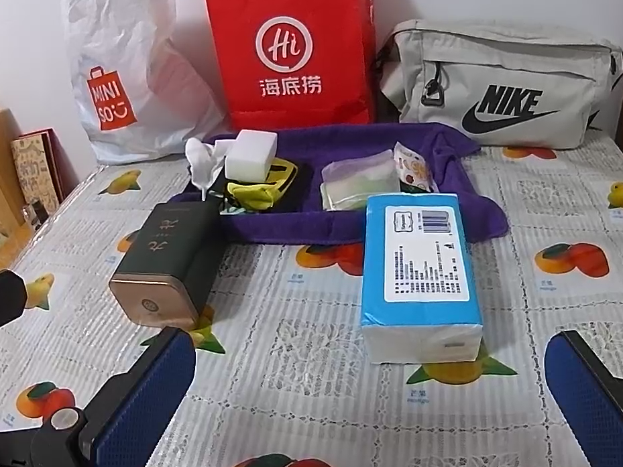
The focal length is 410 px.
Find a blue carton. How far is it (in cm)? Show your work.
Pixel: (420, 297)
Edges: (363, 278), (473, 278)
Size in pixels = 473 − 363 = 110 px
True size ≈ 8.7 cm
Depth = focal length × true size ÷ size in pixels = 410 × 8.7 ÷ 110 = 32.4 cm
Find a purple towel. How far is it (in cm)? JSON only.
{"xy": [315, 146], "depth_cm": 59.4}
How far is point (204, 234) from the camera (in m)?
0.382
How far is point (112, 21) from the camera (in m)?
0.458
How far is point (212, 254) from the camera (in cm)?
39.8
